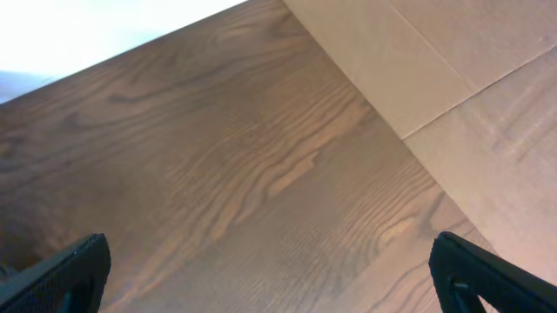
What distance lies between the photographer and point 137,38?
18.95 inches

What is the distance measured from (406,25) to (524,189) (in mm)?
311

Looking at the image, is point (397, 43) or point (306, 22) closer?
point (397, 43)

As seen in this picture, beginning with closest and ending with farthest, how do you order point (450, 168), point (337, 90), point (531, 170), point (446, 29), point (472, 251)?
point (472, 251) → point (446, 29) → point (531, 170) → point (450, 168) → point (337, 90)

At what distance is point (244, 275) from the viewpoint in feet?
1.35

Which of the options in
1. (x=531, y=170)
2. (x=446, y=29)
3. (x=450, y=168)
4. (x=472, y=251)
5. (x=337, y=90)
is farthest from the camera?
(x=337, y=90)

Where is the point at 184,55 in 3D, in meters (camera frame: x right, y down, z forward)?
(-0.166, -0.181, 0.509)

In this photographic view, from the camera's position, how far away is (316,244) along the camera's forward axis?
1.464ft

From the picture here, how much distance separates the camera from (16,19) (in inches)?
13.58

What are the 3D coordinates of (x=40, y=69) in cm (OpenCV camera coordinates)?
(-35.1, -12.9, 41.7)

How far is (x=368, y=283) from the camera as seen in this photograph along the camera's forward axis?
1.451 ft

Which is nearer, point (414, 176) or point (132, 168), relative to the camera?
point (132, 168)

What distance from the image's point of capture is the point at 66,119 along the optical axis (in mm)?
434

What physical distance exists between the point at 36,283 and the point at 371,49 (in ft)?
1.71

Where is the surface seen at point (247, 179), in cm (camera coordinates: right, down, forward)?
(-4.6, 3.9, 45.9)

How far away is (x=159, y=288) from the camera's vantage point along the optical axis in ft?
1.27

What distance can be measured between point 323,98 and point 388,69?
0.12 meters

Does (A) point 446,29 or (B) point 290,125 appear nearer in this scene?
(A) point 446,29

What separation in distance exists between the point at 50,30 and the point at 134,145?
0.609 feet

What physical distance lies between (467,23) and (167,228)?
0.49 meters

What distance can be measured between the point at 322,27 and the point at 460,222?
0.45m

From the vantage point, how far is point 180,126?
46.5 centimetres

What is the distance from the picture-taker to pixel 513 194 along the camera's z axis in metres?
0.45
